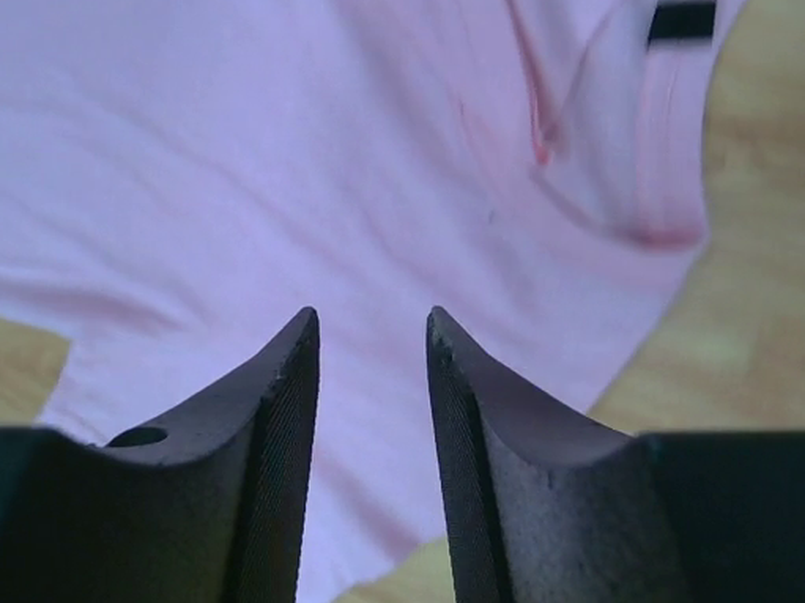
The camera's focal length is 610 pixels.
Pushing it away from the image centre, which direction does the black tag located at column 679, row 19 go: right or left? Format: JSON
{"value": "right"}
After turning this image 90 degrees to the left, is the pink cloth located at column 197, row 103 in the bottom or top half? Format: JSON
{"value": "bottom"}
